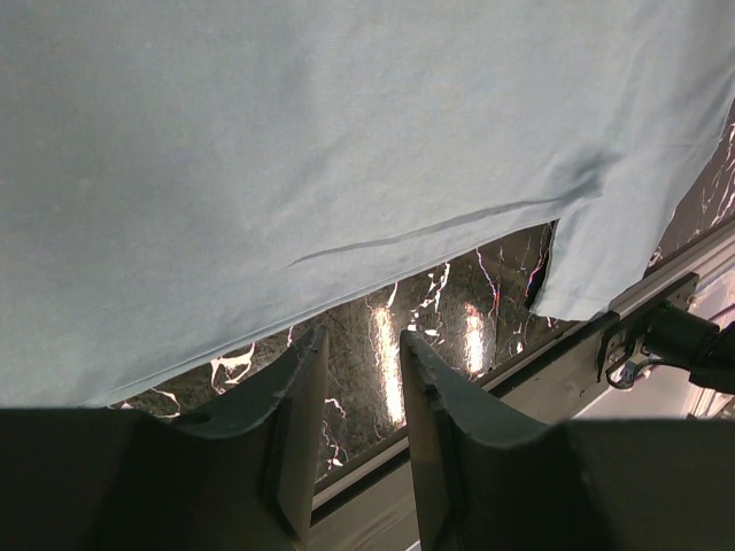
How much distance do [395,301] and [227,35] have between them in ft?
0.578

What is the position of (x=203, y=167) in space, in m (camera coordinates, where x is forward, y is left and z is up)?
(0.191, 0.071, 0.048)

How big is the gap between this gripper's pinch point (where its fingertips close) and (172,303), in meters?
0.107

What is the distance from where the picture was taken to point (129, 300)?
19.6cm

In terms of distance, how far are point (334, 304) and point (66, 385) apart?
0.135m

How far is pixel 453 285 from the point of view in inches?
12.50

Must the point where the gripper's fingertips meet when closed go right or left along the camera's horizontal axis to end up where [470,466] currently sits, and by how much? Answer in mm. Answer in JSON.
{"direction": "right", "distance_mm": 17}

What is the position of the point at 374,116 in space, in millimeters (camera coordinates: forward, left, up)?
(228, -3, 83)

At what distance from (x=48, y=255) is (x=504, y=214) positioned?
26.1 centimetres

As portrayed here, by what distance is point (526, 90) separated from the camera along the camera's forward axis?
0.917ft

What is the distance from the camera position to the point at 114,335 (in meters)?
0.198

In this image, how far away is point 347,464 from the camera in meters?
0.331

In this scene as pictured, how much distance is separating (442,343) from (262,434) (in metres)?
0.277

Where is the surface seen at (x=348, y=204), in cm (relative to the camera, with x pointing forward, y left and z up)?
(24.0, 1.1, 4.0)

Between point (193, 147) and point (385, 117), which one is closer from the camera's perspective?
point (193, 147)

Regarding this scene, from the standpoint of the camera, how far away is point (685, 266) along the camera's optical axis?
55.4cm

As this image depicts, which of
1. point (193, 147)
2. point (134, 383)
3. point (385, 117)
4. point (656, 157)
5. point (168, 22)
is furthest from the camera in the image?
point (656, 157)

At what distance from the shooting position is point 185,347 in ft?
0.718

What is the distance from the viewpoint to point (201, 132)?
185 mm

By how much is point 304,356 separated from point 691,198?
21.17 inches

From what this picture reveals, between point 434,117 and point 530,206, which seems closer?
point 434,117

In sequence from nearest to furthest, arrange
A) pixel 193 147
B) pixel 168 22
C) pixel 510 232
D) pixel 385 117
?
pixel 168 22
pixel 193 147
pixel 385 117
pixel 510 232

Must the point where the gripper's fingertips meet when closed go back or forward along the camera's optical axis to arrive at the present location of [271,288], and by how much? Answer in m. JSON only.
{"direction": "forward", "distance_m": 0.084}

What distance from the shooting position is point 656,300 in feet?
1.749

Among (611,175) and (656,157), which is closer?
(611,175)

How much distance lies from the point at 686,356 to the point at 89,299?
572mm

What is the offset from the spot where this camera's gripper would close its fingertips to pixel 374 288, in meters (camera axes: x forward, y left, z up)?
(0.126, -0.005, 0.014)
